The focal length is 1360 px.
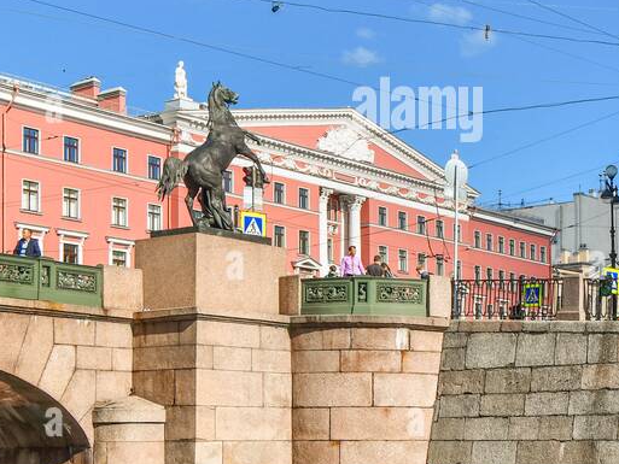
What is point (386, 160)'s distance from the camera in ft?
237

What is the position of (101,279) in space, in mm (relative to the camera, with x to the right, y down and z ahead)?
(-3192, 717, 21382)

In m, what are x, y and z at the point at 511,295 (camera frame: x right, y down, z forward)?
(3.69, 1.17, 24.75)

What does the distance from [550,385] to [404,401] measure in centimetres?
238

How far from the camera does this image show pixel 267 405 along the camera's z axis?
21637mm

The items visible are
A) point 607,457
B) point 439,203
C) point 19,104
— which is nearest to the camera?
point 607,457

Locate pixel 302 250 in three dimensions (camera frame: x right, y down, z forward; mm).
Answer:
(-327, 866, 66356)

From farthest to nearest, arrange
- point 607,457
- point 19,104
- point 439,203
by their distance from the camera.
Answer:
point 439,203 → point 19,104 → point 607,457

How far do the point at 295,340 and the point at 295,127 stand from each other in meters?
44.8

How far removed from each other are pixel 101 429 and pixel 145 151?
1577 inches

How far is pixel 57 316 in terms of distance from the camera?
20.8 m

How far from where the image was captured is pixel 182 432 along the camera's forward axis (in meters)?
20.9

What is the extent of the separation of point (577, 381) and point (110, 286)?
7343 mm

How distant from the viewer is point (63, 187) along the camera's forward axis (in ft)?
184

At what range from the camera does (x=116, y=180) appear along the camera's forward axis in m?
58.6

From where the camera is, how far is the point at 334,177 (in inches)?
2685

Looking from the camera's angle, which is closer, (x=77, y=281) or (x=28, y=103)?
(x=77, y=281)

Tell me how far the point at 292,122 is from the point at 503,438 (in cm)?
4601

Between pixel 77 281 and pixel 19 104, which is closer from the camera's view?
pixel 77 281

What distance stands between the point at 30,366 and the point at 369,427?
5.26 meters

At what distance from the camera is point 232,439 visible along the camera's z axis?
2101cm

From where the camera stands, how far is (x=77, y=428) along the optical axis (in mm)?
21011
